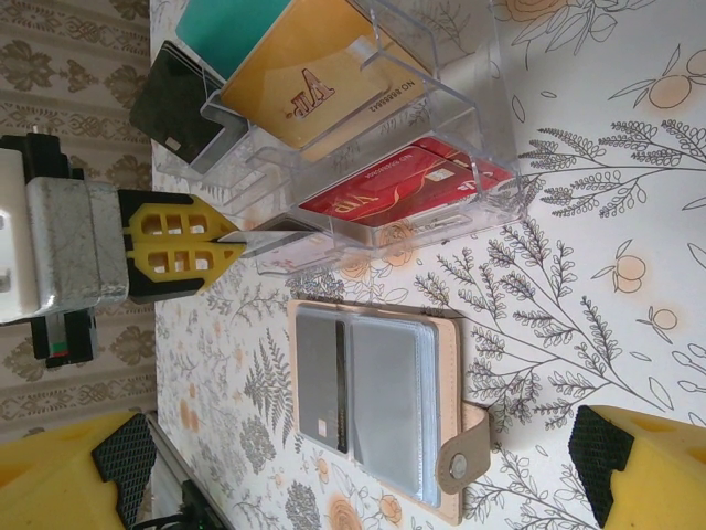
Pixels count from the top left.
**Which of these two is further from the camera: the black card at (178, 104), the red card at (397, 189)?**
The black card lies farther out.

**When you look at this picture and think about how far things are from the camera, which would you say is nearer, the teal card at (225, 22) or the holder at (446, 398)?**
It looks like the teal card is nearer.

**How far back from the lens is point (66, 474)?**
Looks like 6.8 cm.

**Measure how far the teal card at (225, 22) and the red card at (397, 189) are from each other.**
About 10.4 cm apart.

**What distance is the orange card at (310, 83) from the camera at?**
17.7 cm, roughly.

